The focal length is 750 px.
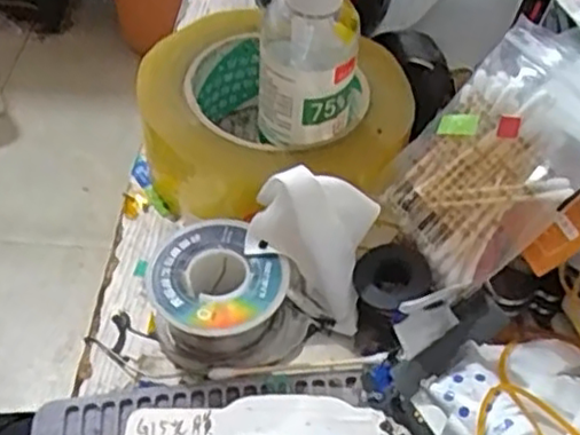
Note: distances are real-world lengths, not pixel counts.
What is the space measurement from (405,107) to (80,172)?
113.7 cm

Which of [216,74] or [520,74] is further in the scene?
[216,74]

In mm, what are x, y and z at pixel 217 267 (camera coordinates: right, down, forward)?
(-28, 19, 292)

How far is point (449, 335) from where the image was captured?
286 millimetres

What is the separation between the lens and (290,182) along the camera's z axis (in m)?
0.279

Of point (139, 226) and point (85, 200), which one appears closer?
point (139, 226)

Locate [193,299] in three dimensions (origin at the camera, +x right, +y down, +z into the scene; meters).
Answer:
(-0.036, 0.031, 0.280)

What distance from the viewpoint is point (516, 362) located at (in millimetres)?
297

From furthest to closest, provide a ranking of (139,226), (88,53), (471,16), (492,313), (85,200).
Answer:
(88,53), (85,200), (471,16), (139,226), (492,313)

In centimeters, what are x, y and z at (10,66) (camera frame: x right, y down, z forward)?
(-58.3, -31.5, 158.4)

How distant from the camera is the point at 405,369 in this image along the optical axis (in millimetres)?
281

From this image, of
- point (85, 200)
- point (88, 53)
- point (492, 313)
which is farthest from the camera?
point (88, 53)

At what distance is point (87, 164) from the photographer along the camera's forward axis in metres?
1.387

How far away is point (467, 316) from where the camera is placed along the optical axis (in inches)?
11.26

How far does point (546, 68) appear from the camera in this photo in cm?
29.1

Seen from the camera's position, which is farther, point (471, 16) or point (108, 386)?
point (471, 16)

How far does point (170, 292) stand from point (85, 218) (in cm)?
110.2

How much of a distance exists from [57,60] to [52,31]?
0.066 meters

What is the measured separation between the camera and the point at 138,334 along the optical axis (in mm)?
304

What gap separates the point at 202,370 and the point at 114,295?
55 mm

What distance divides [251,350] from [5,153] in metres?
1.234

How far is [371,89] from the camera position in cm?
34.2

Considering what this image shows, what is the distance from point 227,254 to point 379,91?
0.109 meters
